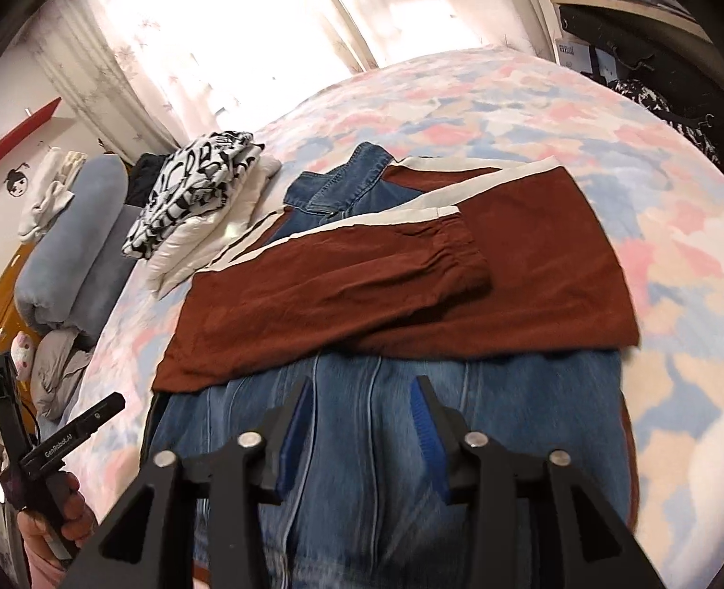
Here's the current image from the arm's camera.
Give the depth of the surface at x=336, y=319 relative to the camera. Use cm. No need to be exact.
24

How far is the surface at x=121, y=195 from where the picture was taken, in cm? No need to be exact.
76

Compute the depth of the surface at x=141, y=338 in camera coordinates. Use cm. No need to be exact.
47

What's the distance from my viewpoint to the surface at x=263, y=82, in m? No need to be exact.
1.06

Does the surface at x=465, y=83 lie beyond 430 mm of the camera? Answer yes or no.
yes

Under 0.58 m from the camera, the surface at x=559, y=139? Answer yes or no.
yes

